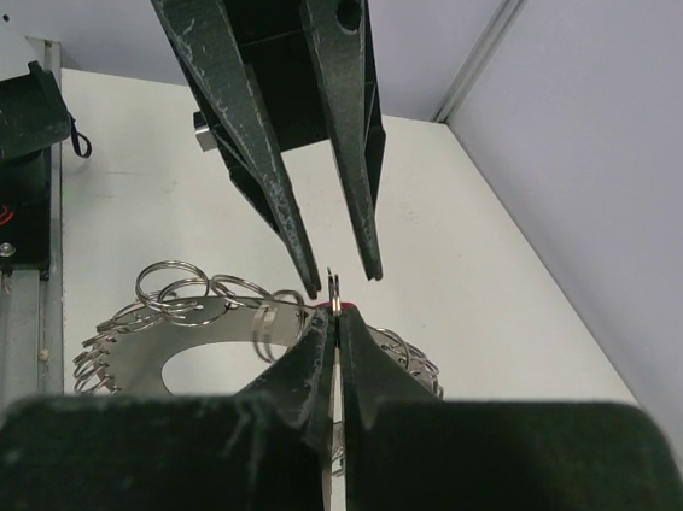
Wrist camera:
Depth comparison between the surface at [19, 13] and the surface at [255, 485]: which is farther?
The surface at [19, 13]
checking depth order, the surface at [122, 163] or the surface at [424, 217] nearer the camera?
The surface at [122, 163]
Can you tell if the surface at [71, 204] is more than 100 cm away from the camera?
No
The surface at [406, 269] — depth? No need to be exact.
About 65 cm
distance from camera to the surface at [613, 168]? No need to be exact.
About 70 cm
